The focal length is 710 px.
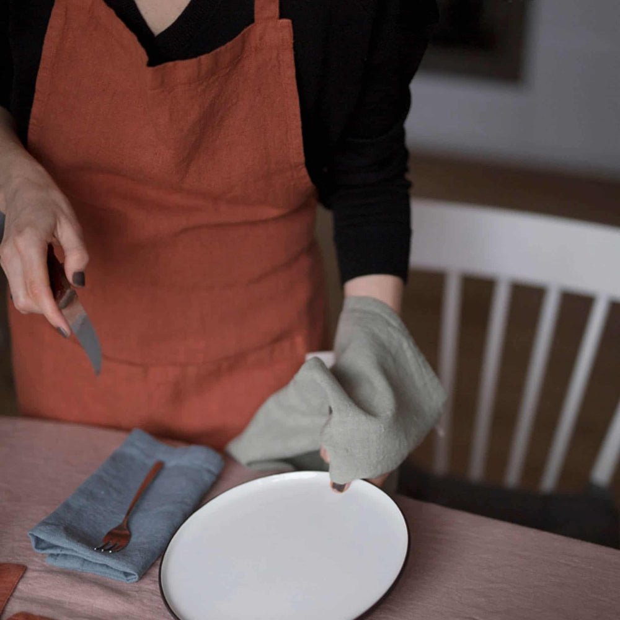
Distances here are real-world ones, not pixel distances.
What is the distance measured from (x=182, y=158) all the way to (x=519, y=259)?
1.84ft

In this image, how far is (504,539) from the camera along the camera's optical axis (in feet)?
2.12

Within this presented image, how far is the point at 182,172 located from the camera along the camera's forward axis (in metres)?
0.71

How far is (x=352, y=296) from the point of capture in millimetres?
793

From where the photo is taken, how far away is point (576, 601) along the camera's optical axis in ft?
1.92

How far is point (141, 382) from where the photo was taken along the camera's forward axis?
82 cm

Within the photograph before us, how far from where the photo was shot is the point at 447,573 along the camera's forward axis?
610 millimetres

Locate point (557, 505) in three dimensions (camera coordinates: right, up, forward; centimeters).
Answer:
(36, -28, 102)

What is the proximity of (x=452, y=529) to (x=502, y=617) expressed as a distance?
0.10 m

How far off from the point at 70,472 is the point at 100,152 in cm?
33

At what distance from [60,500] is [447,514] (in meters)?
0.37

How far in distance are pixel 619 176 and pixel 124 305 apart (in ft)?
9.90

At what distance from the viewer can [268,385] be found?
867 millimetres

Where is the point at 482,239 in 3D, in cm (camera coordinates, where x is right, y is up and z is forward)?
(26, 11, 106)

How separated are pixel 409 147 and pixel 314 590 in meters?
3.33

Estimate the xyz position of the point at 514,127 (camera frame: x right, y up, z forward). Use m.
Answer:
(0.98, 0.88, 3.40)

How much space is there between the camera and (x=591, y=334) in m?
1.04

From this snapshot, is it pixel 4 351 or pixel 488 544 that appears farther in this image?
pixel 4 351

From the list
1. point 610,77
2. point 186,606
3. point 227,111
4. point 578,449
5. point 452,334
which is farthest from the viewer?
point 610,77

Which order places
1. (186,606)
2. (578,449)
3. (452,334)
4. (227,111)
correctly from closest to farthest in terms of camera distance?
(186,606), (227,111), (452,334), (578,449)

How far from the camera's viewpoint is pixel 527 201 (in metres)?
3.11

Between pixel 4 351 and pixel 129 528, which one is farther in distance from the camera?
pixel 4 351

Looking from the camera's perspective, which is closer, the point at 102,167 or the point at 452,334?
the point at 102,167
